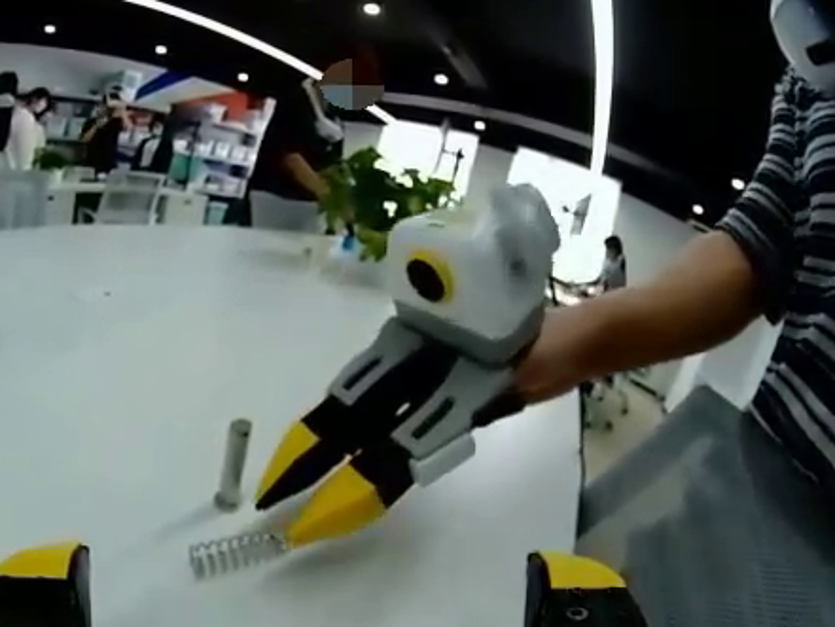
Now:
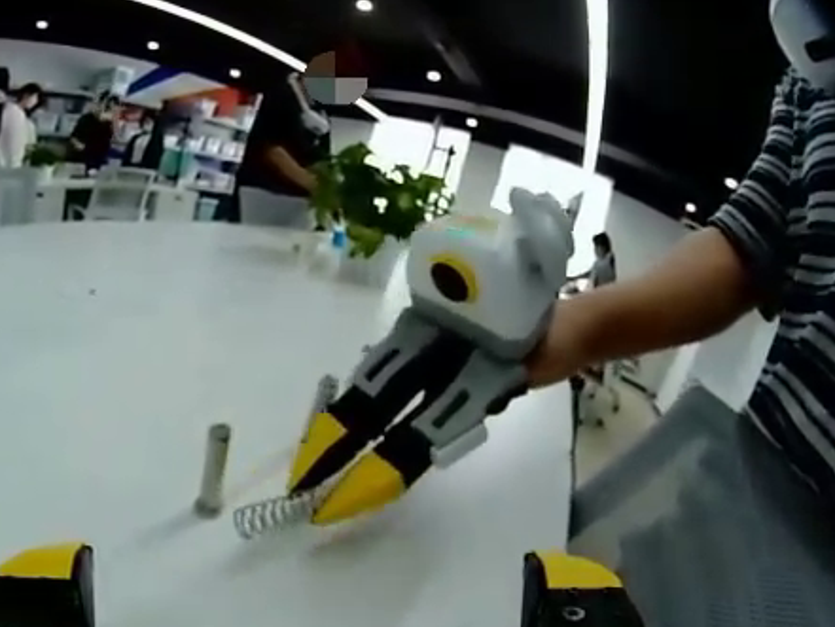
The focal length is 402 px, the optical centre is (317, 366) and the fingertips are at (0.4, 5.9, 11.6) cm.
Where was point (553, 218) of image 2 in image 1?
[535, 208]
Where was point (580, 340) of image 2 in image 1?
[578, 344]
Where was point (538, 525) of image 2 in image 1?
[547, 523]
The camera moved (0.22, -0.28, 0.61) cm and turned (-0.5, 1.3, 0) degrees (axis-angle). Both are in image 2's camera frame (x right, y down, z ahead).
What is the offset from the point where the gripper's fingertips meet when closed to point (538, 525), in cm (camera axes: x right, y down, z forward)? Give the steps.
In image 1: (547, 523)
Lens distortion: too large to triangulate
Depth by eye ≈ 26.5 cm
Right of the camera ≈ 17.5 cm
Down from the camera ≈ 12.6 cm
From the fingertips = (right, down, depth) − fingertips = (17.5, 12.6, 26.5) − (0.4, 5.9, 11.6) = (17.1, 6.7, 14.9) cm
Between the fingers? no
